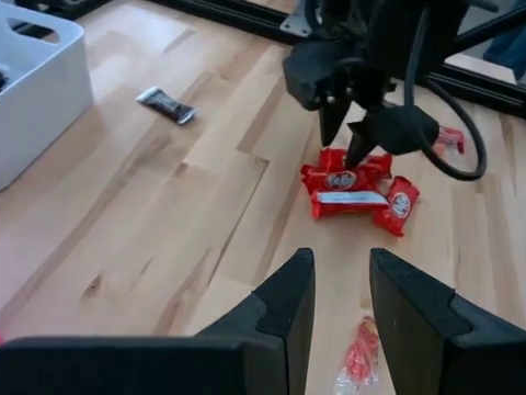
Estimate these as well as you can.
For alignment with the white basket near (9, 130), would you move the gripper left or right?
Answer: left
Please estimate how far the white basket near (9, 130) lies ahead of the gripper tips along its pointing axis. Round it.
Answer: around 21cm
